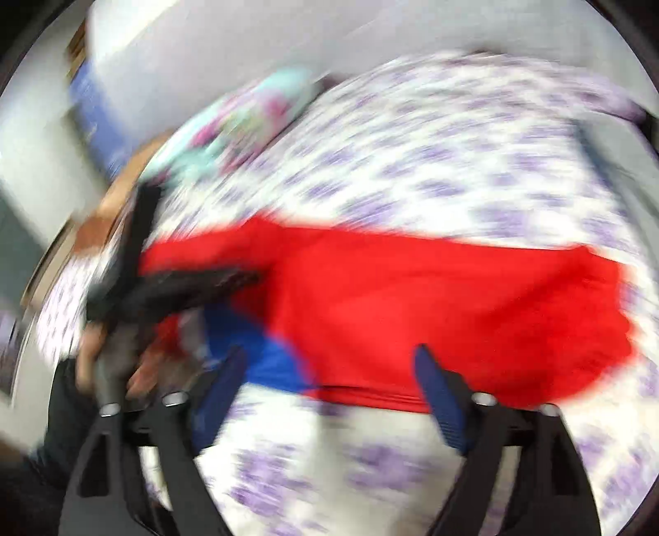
Depth estimate for the surface at <406, 407>, please.
Answer:
0.155 m.
Determine whether the surface at <404, 261> is positioned at a distance of less than 0.1 m from the camera.
Answer:
No.
For this image, determine the depth of the surface at <213, 212>.
Answer:
0.377 m.
Looking at this photo, what's the depth of the surface at <315, 233>?
Answer:
0.289 m.
